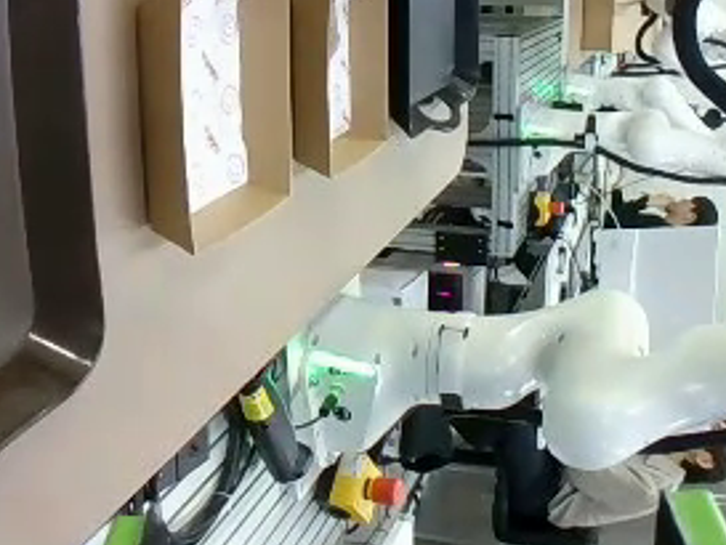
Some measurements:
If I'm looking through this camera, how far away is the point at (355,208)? 822 mm
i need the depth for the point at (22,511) 419 mm
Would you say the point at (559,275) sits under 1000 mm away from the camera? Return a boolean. false
